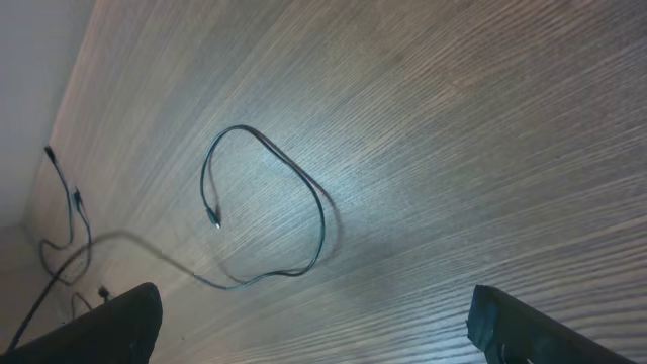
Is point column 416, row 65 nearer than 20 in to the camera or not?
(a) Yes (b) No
a
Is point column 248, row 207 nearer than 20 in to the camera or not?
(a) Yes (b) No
a
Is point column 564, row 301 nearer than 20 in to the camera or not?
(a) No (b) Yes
b
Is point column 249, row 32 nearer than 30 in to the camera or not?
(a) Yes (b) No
a
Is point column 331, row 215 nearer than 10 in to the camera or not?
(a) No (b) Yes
a
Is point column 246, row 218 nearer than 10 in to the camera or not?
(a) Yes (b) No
b
